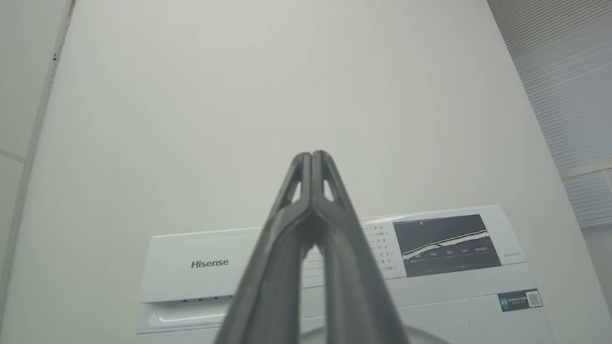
From the camera's viewpoint, the farther of the spot at pixel 463,298 and the spot at pixel 343,106 is the spot at pixel 343,106.
The camera is separated from the spot at pixel 533,330 by 47.9 cm.
Depth-wise, the spot at pixel 334,74 exceeds the spot at pixel 507,309 by 77.1 cm.
The spot at pixel 131,78 appears at a camera distance of 119.6 cm.
The depth at the spot at pixel 314,6 is 132.4 cm.
